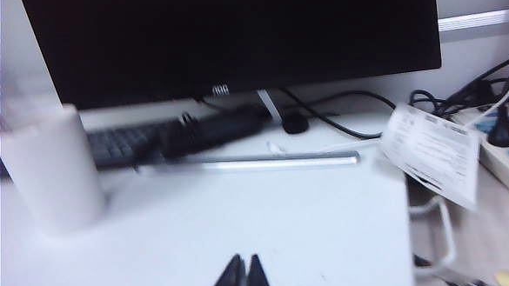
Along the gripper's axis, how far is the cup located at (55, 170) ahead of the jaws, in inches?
9.7 inches
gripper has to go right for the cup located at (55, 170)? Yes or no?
No
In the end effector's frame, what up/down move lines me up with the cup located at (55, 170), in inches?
Down: 7.4 inches
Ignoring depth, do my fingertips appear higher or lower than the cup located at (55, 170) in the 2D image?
Lower
